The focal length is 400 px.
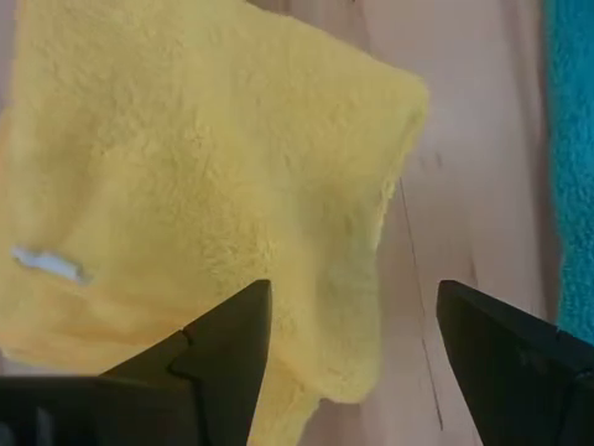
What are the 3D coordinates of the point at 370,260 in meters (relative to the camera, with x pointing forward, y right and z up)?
(0.142, 0.026, -0.013)

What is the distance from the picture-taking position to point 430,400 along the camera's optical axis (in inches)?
5.99

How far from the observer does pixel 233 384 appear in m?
0.074

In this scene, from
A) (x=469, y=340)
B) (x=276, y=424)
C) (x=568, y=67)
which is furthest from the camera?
(x=276, y=424)

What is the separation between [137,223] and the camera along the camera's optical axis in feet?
0.476

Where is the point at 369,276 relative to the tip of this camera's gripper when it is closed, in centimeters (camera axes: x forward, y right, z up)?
(3.4, 1.0, 0.0)

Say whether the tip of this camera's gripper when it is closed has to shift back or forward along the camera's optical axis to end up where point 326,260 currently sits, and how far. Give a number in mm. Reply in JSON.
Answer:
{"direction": "forward", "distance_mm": 30}

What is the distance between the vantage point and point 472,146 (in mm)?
146

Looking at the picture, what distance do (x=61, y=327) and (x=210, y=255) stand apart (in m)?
0.064

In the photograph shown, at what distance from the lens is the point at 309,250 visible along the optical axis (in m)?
0.138

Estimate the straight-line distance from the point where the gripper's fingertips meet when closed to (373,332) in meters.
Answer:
0.044

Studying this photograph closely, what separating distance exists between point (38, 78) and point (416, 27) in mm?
137

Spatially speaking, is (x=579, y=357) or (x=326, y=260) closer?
(x=579, y=357)

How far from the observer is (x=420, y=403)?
153 millimetres

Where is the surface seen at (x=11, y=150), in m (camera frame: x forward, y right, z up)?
(0.148, -0.102, 0.026)

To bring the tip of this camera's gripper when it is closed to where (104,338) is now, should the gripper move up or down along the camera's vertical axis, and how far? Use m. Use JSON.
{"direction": "down", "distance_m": 0.024}

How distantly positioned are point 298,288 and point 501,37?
0.117 m

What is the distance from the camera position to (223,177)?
143 millimetres

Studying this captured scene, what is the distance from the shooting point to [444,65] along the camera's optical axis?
0.146 metres

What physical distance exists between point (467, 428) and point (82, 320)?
0.151 metres

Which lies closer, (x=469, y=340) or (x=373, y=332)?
(x=469, y=340)

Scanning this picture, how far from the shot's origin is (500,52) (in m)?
0.143

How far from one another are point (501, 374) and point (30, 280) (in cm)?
15.8

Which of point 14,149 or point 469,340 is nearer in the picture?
point 469,340

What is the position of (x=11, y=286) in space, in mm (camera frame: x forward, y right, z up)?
(155, -107, -24)

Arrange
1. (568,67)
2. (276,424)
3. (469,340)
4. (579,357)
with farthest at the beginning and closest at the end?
(276,424) → (568,67) → (469,340) → (579,357)
